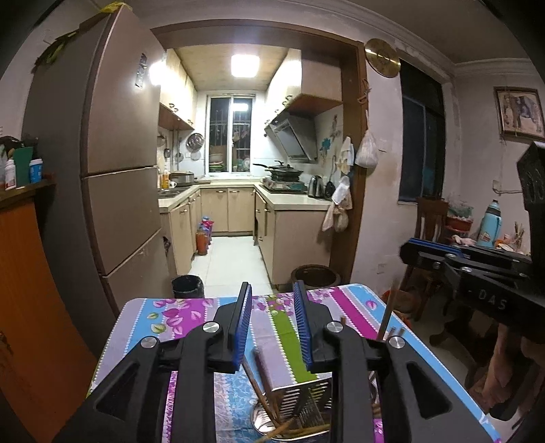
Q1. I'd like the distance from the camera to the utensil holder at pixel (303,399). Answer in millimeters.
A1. I'd say 222 mm.

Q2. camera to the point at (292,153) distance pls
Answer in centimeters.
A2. 247.2 cm, roughly.

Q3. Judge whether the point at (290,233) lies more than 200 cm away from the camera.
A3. No.

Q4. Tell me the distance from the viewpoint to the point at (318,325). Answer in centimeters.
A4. I'd estimate 8.1 cm.

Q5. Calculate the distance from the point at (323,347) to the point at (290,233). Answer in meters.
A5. Best guess: 1.594 m.

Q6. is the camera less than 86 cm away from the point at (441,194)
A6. No.

